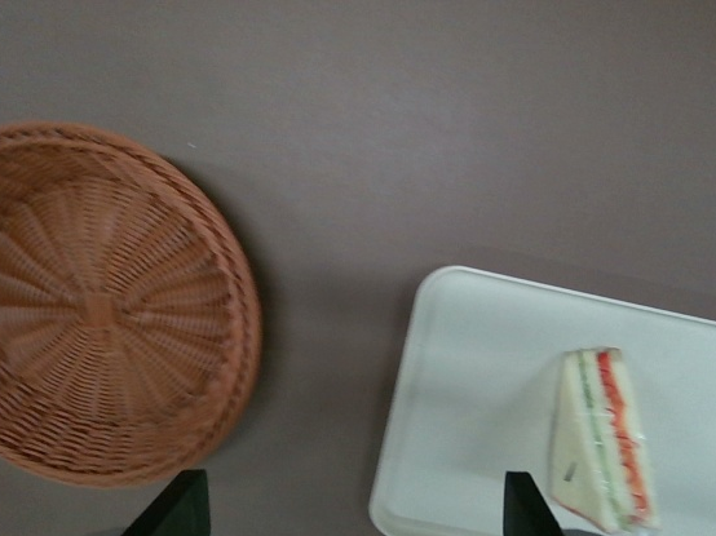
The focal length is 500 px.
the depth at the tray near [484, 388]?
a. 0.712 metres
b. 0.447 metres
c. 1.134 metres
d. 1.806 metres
b

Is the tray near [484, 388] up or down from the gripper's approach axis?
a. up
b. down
b

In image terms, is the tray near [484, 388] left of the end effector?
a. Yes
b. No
b

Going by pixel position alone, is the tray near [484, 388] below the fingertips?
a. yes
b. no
b

